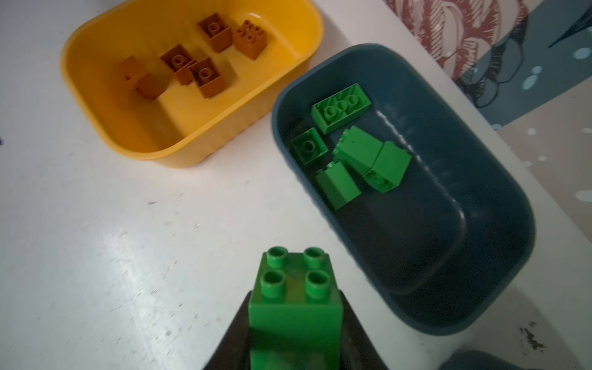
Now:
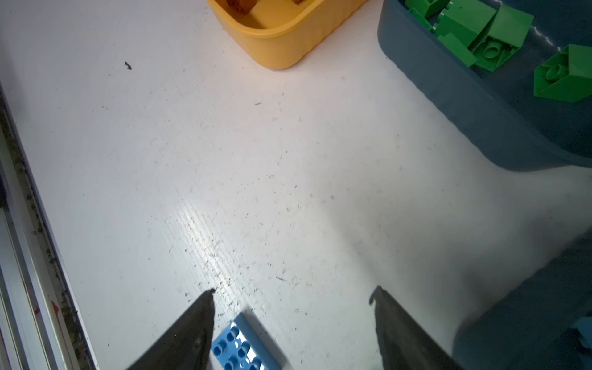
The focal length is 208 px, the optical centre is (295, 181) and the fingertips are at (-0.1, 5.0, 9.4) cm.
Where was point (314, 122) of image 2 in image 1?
[210, 229]
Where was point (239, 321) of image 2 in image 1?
out of view
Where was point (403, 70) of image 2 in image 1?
[301, 185]
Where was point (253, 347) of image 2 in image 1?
out of view
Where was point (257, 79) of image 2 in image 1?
[155, 174]
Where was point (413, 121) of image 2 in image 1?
[308, 235]
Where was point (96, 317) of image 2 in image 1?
out of view
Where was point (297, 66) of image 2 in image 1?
[200, 165]
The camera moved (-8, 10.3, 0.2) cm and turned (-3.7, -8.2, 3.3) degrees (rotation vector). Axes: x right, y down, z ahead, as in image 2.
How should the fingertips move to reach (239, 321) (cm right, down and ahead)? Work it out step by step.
Match in image 1: out of view, so can't triangulate
Depth ~ 20.0 cm
Right of the camera ~ -5.4 cm
Down from the camera ~ 12.7 cm
From the fingertips = (right, down, depth) - fingertips = (-5.4, 12.7, 20.0) - (-0.1, 5.0, 9.4) = (-5.3, 7.7, 10.6) cm
Between the fingers? no
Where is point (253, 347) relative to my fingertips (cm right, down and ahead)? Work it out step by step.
Match in image 1: out of view, so can't triangulate
Depth ~ 18.7 cm
Right of the camera ~ -3.8 cm
Down from the camera ~ 14.0 cm
From the fingertips = (right, down, depth) - fingertips = (-3.8, 14.0, 18.7) - (-0.1, 5.0, 9.4) = (-3.7, 9.0, 9.3) cm
Between the fingers? no
